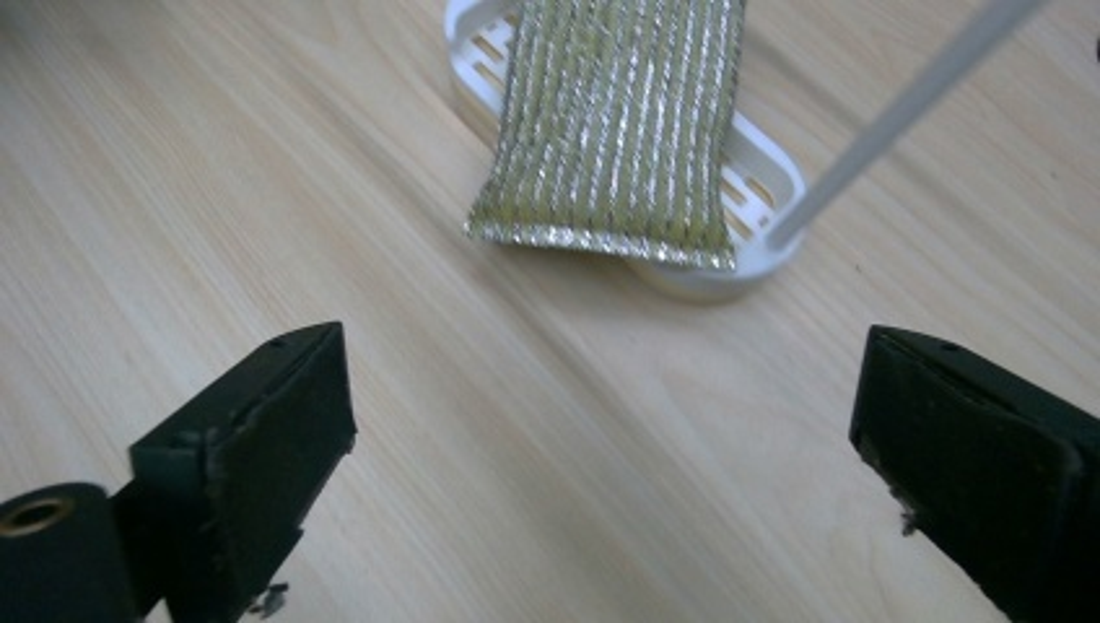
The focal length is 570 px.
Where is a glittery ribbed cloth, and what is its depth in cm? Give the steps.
Position in the image: (600, 185)
Endpoints: (500, 124), (726, 134)
Apparent span = sqrt((726 - 500)^2 + (134 - 124)^2) = 226 px
Actual span ≈ 8.1 cm
Depth = focal length * actual span / apparent span = 570 * 8.1 / 226 = 20.4 cm
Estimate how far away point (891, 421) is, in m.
0.083
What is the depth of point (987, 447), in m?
0.067
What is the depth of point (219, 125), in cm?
23.5
